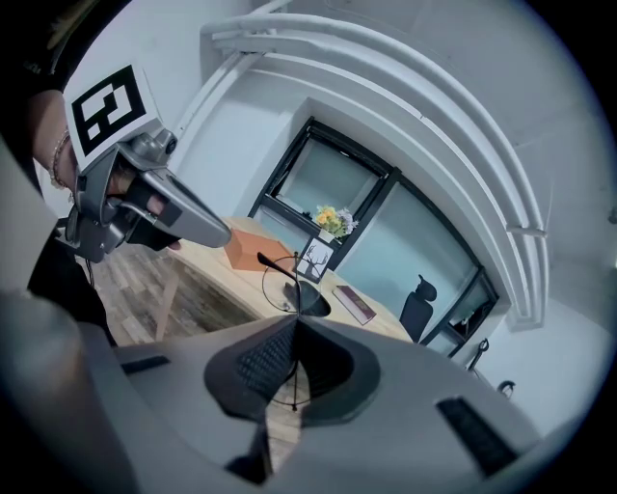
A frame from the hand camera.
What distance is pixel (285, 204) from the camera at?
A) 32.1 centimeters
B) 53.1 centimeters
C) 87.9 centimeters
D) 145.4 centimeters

D

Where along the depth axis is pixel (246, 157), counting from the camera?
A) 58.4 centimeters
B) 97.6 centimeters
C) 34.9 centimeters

B

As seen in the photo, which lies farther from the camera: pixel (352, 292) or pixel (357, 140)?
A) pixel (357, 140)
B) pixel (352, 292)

A

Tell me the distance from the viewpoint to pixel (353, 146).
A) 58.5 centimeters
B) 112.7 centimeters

B

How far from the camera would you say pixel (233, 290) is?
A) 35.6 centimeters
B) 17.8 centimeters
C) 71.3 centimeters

A

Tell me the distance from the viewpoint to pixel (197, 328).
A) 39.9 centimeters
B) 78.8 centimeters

B

